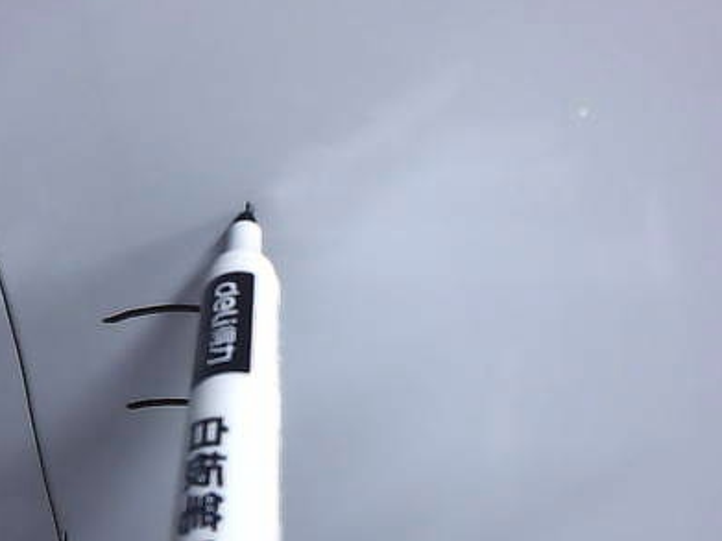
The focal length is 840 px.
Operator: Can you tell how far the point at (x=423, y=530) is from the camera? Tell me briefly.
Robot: From the lens, the point at (x=423, y=530) is about 22.4 cm away.
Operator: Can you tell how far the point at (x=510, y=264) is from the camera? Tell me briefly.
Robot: From the lens, the point at (x=510, y=264) is about 18.0 cm away.
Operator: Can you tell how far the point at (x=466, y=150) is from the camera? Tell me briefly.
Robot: From the lens, the point at (x=466, y=150) is about 17.0 cm away.
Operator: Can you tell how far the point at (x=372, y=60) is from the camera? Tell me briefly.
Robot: From the lens, the point at (x=372, y=60) is about 16.4 cm away.
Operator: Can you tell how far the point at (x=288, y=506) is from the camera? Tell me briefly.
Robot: From the lens, the point at (x=288, y=506) is about 22.9 cm away.
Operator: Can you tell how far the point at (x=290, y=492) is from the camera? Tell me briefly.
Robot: From the lens, the point at (x=290, y=492) is about 22.6 cm away.
